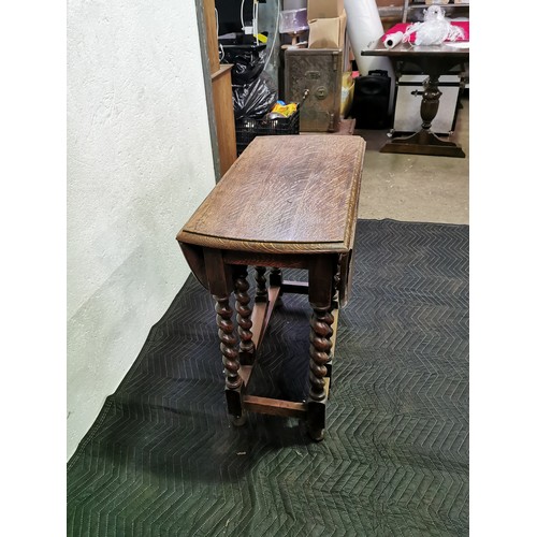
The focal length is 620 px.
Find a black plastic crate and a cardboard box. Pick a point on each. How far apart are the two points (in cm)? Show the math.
Black plastic crate: at (264, 129), depth ~ 376.5 cm
Cardboard box: at (328, 32), depth ~ 428.6 cm
Offset across the image ~ 90.3 cm
Depth offset = 428.6 - 376.5 = 52.1 cm
Total distance = sqrt(offset across the image**2 + depth offset**2) = sqrt(90.3**2 + 52.1**2) = 104.3 cm
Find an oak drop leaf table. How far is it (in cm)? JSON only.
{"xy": [276, 237], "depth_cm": 207.1}
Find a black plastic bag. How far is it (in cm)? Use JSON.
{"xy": [255, 98], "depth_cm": 381.9}
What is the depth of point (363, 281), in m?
2.958
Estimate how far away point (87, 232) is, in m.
2.320
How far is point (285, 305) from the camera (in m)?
2.856
